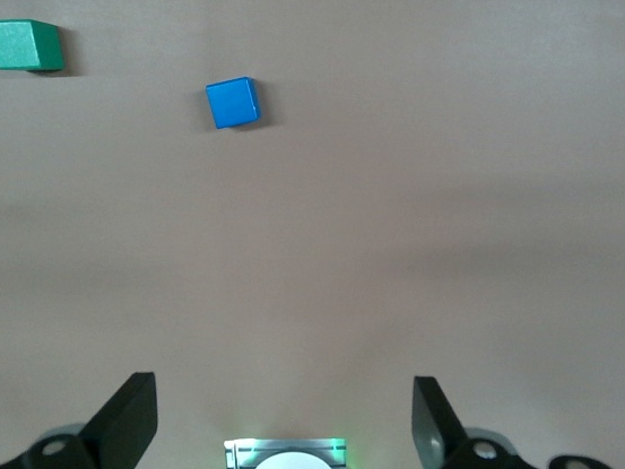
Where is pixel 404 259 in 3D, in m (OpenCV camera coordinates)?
(0.127, 0.035, 0.607)

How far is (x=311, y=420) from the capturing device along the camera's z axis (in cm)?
69.3

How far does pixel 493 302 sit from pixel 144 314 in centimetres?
50.4

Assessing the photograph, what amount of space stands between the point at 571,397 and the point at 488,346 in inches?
6.82

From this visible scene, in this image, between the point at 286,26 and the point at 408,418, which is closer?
the point at 286,26

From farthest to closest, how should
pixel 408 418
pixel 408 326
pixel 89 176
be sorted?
pixel 408 418 → pixel 408 326 → pixel 89 176

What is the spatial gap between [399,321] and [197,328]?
0.965ft

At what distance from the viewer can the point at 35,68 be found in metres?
0.48

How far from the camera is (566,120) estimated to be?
0.55 m

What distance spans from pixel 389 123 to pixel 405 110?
0.084ft

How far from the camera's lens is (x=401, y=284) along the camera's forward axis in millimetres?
619

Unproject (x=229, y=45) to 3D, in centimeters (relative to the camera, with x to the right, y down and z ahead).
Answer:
(-9.9, -22.6, 52.0)

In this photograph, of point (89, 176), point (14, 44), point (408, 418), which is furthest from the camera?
point (408, 418)

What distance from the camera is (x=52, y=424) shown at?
690mm

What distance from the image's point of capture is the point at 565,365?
0.67m

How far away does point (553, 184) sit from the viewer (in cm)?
57.6

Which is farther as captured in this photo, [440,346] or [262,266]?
[440,346]

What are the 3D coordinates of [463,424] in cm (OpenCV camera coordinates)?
(24.3, 30.4, 69.9)

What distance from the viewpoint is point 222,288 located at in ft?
2.03

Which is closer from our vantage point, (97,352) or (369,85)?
(369,85)

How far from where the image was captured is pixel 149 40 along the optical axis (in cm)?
51.7

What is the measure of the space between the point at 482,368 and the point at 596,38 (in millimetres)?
476

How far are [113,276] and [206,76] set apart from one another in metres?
0.30
